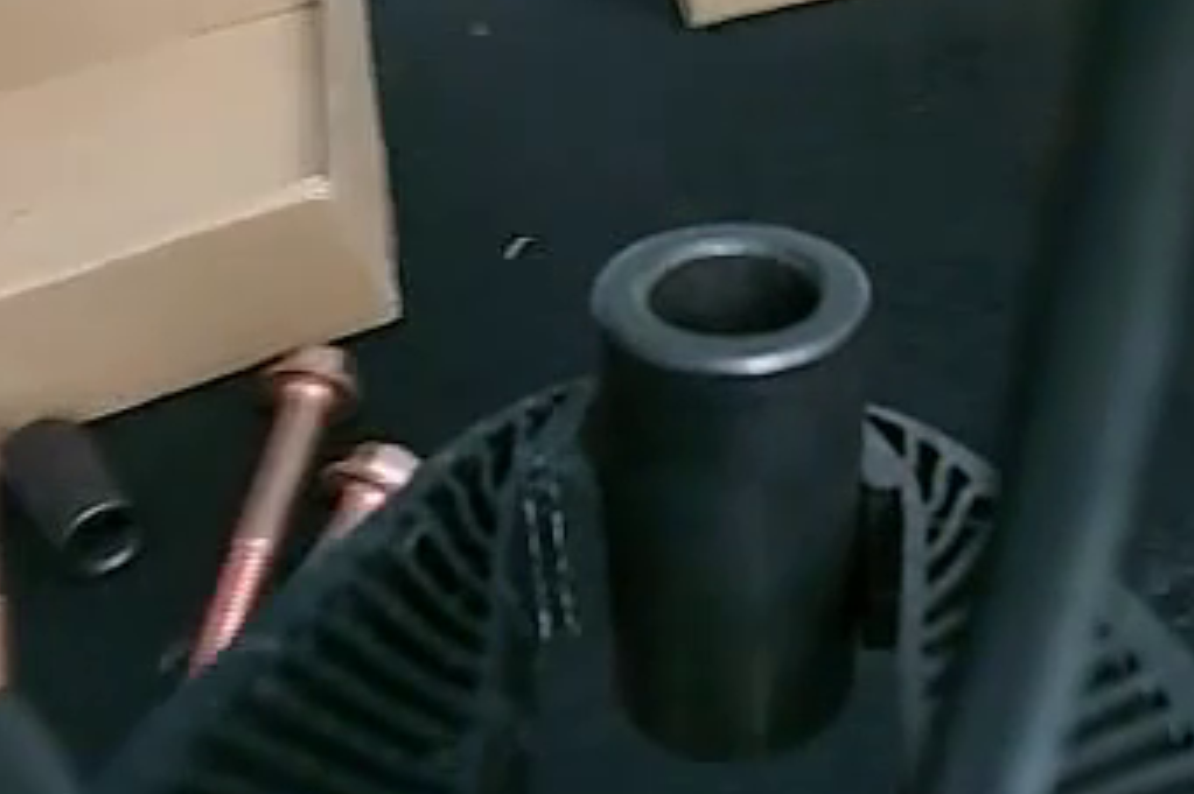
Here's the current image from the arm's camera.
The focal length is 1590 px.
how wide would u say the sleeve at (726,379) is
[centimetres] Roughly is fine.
roughly 2 centimetres
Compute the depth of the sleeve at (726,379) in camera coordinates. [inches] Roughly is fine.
Its depth is about 4 inches.
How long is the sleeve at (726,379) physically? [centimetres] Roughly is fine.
4 centimetres, roughly.
